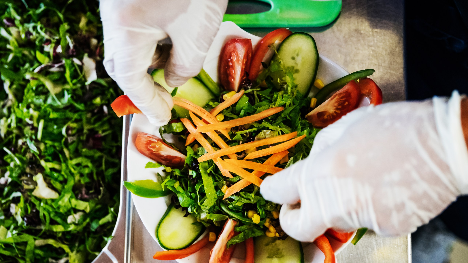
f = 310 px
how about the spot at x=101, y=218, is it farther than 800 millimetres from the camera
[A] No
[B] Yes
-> A
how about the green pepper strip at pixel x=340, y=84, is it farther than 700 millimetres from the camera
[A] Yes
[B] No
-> B
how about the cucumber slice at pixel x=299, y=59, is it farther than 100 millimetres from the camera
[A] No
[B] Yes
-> B
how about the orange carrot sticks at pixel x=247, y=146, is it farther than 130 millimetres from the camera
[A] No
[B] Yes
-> B
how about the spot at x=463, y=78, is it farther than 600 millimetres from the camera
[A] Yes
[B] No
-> B
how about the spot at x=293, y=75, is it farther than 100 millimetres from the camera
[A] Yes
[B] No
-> A
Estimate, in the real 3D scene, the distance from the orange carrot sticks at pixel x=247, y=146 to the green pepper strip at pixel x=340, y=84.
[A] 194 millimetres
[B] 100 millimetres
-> B
